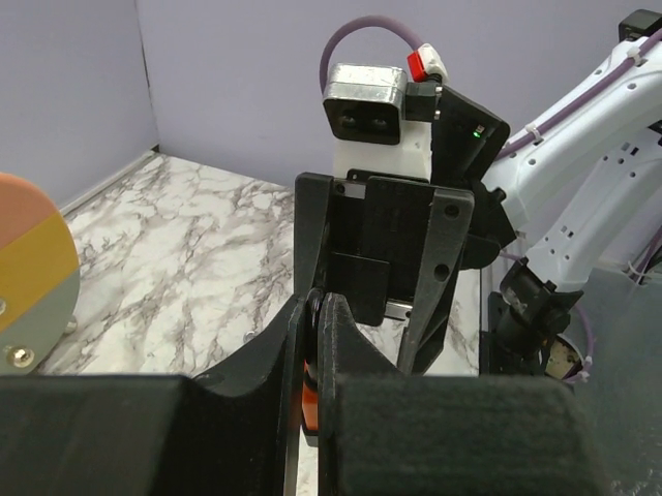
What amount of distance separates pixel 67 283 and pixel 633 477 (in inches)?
27.44

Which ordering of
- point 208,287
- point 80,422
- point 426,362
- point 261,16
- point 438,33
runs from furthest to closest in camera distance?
point 261,16, point 438,33, point 208,287, point 426,362, point 80,422

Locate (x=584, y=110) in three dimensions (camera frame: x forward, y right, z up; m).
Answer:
(0.338, 0.211, 0.121)

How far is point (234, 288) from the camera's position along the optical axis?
24.22 inches

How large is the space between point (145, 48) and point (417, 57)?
79.5 centimetres

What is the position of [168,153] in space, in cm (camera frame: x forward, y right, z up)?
(94.9, -39.2, 23.6)

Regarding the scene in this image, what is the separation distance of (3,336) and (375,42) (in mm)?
660

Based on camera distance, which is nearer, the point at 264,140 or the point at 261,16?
the point at 261,16

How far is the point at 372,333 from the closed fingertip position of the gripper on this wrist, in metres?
0.45

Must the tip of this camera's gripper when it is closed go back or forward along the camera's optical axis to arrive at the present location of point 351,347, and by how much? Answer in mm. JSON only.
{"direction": "back", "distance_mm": 56}

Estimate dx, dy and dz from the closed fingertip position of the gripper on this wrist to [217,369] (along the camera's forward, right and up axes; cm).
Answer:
(-6.8, -1.6, -0.5)

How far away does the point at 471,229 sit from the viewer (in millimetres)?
332

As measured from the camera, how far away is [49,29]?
0.61 m

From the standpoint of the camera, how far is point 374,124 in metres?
0.22

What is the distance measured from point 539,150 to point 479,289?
0.38 meters

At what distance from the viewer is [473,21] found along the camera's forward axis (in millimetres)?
626

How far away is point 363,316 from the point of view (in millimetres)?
267

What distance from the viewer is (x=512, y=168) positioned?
0.34 meters

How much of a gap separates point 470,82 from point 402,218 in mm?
552

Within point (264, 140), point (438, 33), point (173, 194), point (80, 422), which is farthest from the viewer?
point (264, 140)

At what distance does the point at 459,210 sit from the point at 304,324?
137 mm

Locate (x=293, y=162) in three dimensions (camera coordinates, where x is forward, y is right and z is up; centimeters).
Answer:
(86.9, -8.9, 19.5)

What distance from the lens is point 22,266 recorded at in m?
0.40

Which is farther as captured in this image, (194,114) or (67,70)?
(194,114)

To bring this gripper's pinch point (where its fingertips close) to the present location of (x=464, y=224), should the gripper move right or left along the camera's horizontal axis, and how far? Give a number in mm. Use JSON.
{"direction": "right", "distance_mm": 76}

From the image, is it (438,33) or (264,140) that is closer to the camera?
(438,33)

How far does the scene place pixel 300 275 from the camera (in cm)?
22.9
